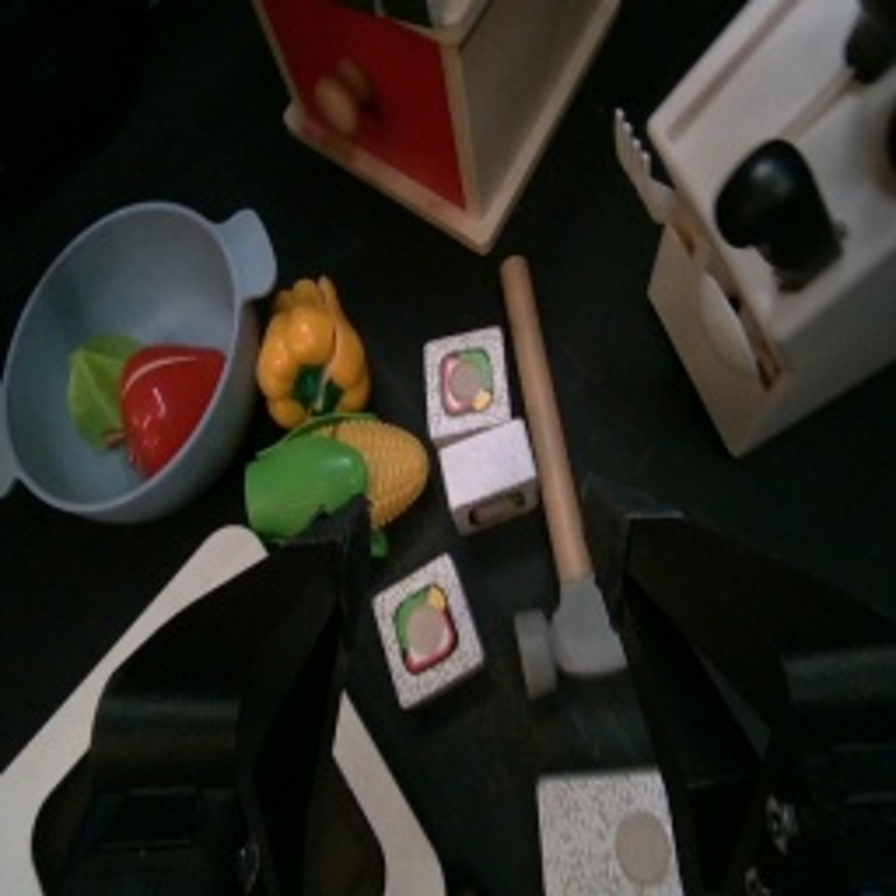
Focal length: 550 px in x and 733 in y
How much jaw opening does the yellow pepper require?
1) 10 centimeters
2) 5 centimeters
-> 2)
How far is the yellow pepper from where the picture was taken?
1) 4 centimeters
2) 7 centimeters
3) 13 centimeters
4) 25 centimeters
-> 4)
